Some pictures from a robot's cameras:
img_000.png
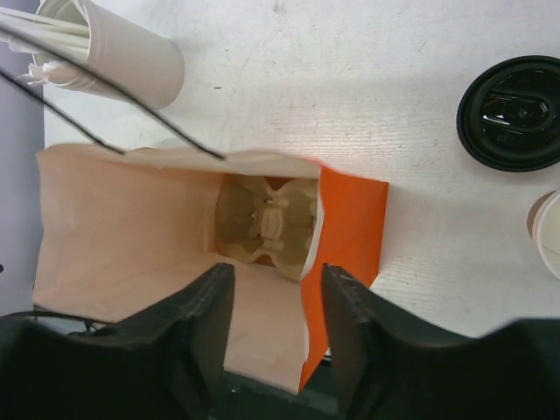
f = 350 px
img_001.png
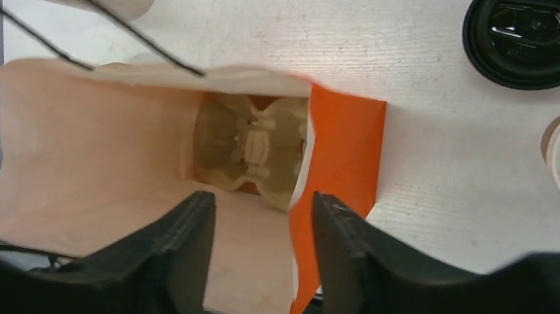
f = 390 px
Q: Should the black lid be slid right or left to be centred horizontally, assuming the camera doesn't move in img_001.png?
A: Left
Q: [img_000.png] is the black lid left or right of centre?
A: Right
